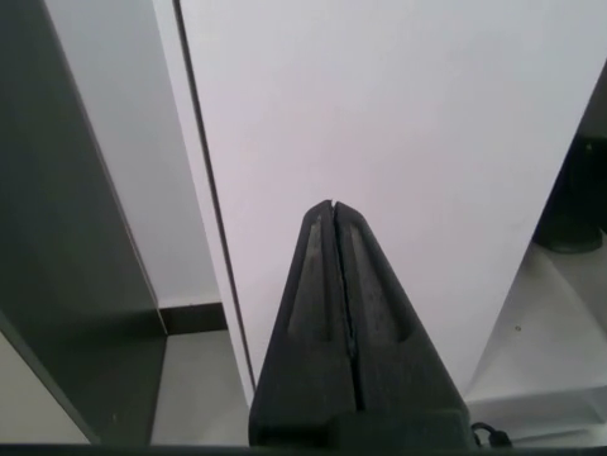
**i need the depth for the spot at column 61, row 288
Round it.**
39 centimetres

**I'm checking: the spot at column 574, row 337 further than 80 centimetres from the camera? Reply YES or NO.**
NO

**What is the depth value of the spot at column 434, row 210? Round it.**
28 centimetres

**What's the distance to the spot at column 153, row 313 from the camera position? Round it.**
65 centimetres

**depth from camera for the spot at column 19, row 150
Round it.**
34 centimetres

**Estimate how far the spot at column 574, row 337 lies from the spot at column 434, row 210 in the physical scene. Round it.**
38 centimetres

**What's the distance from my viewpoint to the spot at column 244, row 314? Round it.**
33 centimetres

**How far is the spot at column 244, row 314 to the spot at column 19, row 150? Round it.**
23 centimetres

